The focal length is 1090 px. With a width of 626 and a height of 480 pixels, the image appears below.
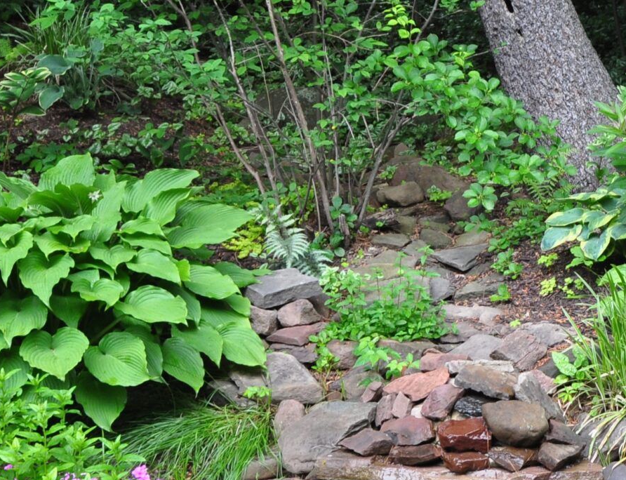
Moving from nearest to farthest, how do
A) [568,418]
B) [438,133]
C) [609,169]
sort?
[568,418] → [609,169] → [438,133]

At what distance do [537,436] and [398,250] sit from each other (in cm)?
200

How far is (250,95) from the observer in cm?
622

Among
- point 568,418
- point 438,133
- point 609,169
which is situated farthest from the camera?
point 438,133

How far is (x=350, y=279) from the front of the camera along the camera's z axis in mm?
4905

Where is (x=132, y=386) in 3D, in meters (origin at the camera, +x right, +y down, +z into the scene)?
(-0.67, 0.56, 4.33)

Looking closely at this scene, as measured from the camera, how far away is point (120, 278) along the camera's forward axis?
14.4 ft

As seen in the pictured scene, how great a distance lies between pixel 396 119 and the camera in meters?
5.93

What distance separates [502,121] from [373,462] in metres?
2.14

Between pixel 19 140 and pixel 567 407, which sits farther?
pixel 19 140

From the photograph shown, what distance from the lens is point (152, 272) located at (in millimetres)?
4307

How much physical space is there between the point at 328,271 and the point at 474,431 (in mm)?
1436

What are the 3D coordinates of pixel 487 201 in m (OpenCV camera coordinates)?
(0.84, -0.19, 5.21)

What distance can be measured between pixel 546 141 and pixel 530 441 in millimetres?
2129

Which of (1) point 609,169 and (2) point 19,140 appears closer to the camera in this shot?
(1) point 609,169

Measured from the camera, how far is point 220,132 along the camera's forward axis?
6303mm

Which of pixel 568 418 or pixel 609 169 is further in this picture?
pixel 609 169

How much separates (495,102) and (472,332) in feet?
3.83

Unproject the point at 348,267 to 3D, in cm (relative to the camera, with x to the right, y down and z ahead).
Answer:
(18, 14, 541)

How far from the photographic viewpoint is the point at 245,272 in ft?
16.9

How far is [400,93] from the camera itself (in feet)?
20.9

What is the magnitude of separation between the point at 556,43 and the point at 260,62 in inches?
65.2

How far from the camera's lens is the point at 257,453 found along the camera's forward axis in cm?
432
